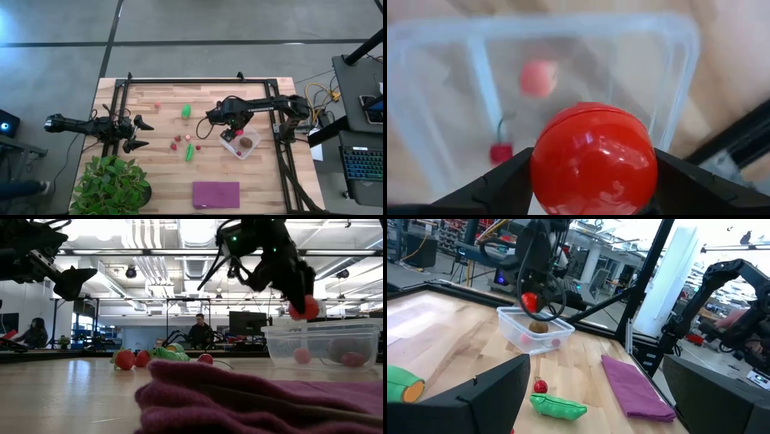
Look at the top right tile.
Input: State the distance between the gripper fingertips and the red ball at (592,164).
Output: Estimated at 3.1 centimeters.
